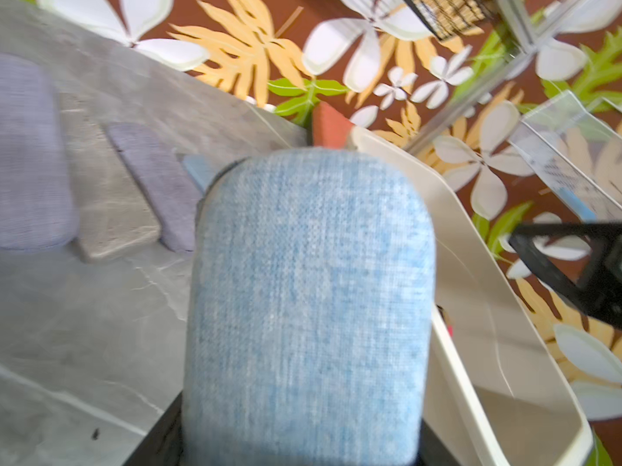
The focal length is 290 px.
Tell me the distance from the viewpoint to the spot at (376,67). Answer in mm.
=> Around 644 millimeters
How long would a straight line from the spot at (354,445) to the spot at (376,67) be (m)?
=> Around 0.705 meters
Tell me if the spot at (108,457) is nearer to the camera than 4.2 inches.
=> No
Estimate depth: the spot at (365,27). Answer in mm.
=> Around 563 millimeters
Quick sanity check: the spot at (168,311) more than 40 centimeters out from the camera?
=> No
